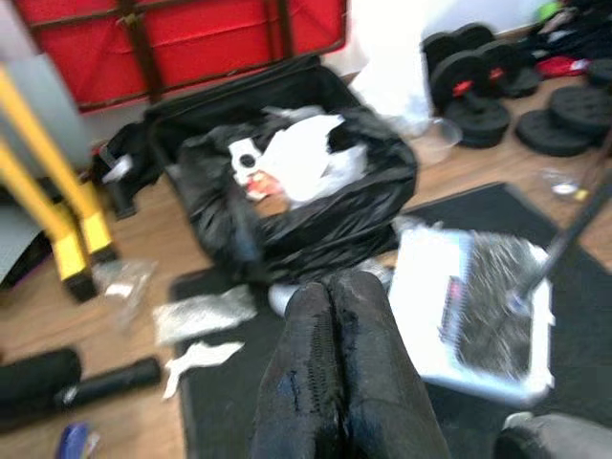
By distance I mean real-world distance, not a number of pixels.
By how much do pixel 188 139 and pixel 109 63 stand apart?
0.37 meters

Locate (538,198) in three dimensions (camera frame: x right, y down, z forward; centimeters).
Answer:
(61.5, -8.5, 104.5)

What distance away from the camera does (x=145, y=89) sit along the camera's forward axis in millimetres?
1050

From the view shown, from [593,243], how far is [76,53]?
1.36 m

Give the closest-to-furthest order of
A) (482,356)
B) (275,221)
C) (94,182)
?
(482,356) → (275,221) → (94,182)

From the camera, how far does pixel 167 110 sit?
0.85m

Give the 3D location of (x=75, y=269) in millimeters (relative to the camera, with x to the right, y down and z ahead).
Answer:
(-546, 91, 879)

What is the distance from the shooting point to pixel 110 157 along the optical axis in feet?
3.69

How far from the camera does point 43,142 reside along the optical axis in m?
0.83

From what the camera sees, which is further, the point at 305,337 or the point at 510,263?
the point at 510,263

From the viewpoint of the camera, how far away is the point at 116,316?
833 mm

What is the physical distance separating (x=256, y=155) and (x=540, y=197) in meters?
0.77

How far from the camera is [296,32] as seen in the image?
116.3 centimetres

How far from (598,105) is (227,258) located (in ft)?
4.11

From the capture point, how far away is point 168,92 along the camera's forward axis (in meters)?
1.10

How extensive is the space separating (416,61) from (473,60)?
0.629ft

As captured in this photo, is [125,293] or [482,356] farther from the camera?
[125,293]

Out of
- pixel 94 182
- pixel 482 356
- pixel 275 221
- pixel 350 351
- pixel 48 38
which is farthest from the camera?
pixel 94 182

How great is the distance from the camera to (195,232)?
0.71 meters

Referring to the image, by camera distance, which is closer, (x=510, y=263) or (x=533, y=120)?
(x=510, y=263)

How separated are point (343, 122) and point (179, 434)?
718mm

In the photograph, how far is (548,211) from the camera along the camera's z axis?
1011mm

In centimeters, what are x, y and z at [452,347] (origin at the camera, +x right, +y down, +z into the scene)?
(22.0, 18.5, 60.5)
